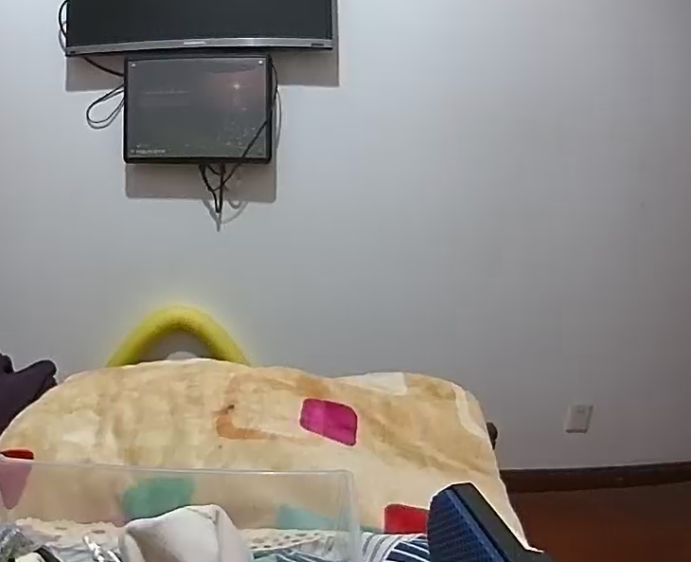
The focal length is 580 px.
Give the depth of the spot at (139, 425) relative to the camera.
752 millimetres

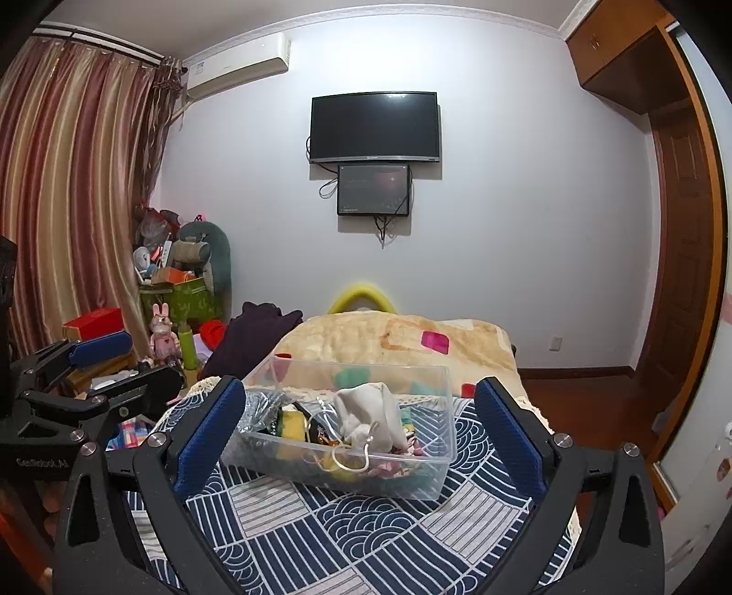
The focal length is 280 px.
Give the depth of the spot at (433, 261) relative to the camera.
1544 millimetres

